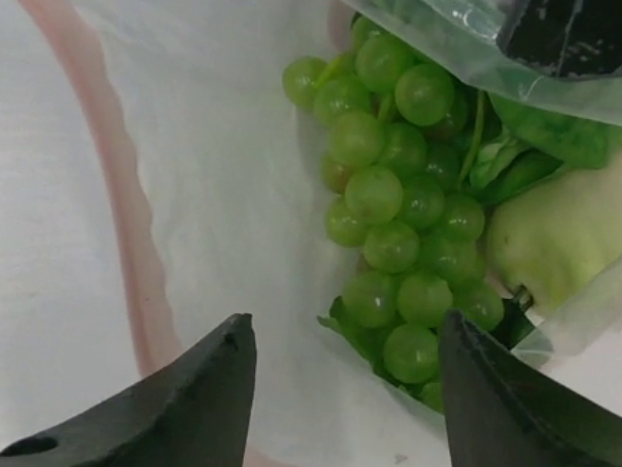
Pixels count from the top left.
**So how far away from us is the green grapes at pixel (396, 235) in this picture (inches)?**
Approximately 8.1 in.

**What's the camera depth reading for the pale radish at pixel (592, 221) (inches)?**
Somewhere near 9.1 in.

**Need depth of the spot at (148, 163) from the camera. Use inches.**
Close to 8.4 in.

